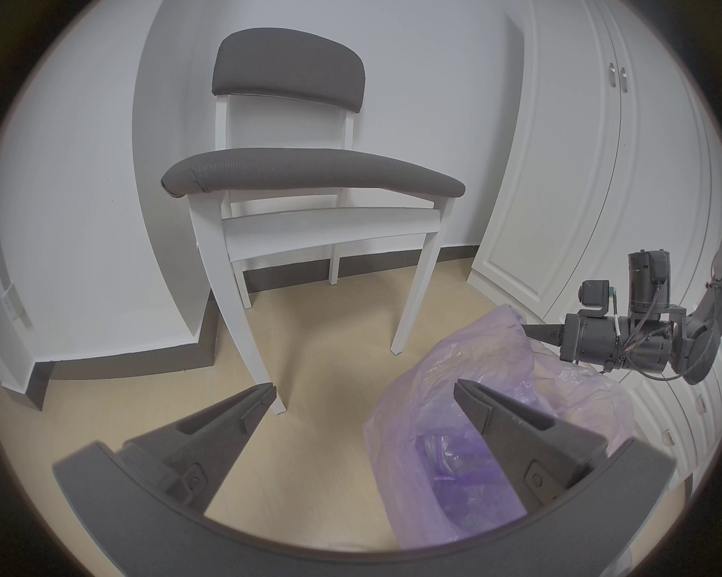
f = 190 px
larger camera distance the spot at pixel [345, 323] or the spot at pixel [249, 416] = spot at pixel [345, 323]
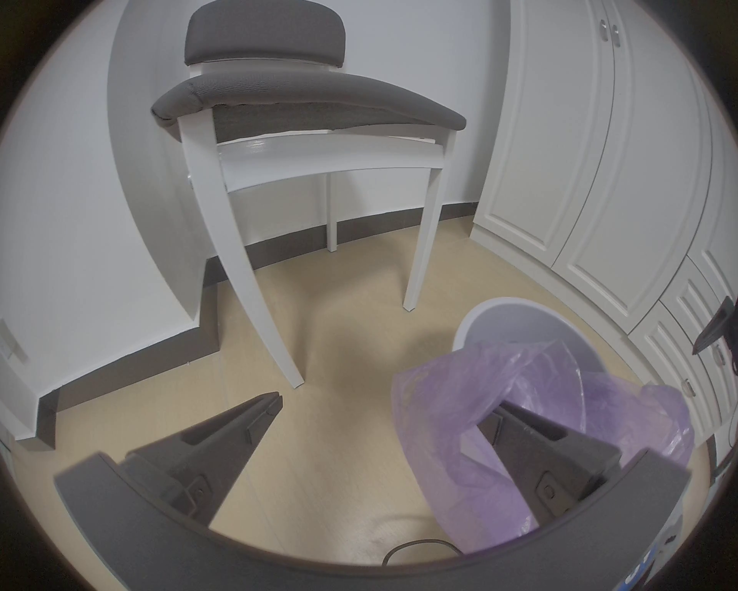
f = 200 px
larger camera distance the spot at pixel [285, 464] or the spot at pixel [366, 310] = spot at pixel [366, 310]
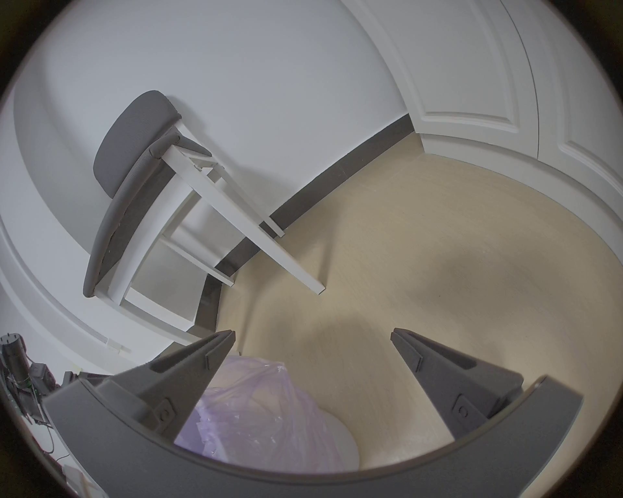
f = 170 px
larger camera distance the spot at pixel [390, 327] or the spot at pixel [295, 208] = spot at pixel [295, 208]
